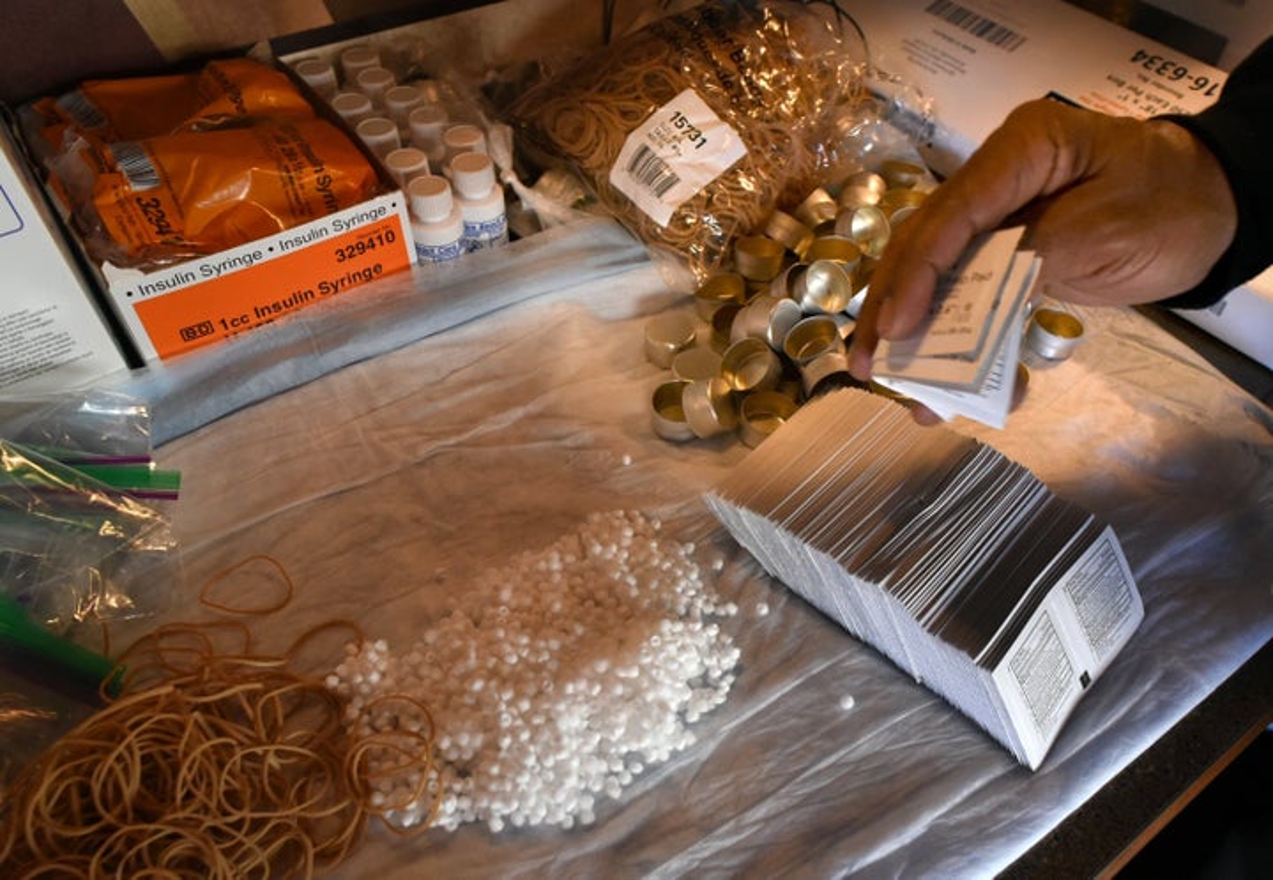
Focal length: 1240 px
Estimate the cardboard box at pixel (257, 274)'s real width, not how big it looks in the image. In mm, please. 141
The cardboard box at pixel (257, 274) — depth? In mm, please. 567
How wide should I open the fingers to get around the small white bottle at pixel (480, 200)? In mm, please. 22
